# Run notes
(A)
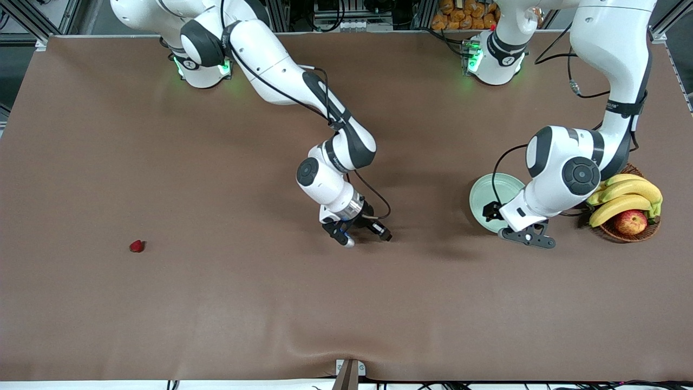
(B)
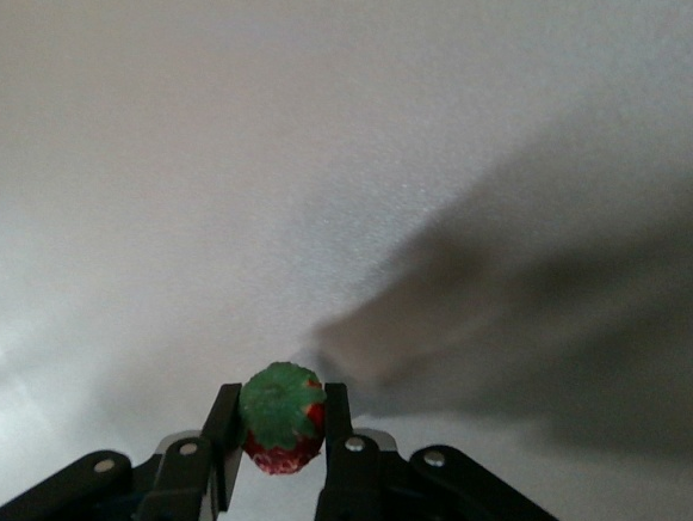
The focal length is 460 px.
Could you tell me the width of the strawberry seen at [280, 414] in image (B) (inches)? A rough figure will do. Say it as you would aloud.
one inch
